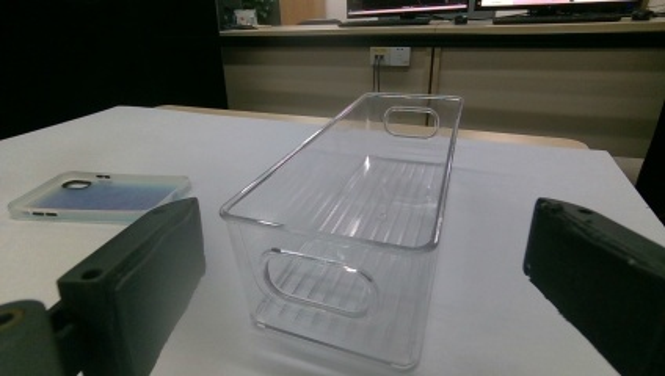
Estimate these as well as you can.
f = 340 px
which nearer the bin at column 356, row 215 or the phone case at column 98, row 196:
bin
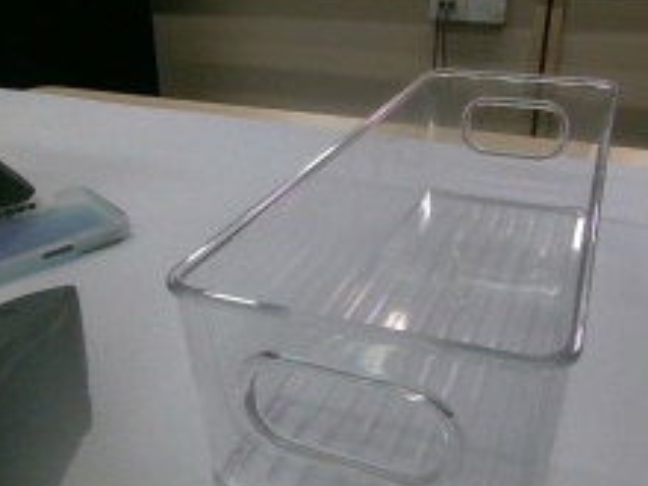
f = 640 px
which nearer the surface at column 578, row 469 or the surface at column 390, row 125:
surface at column 578, row 469
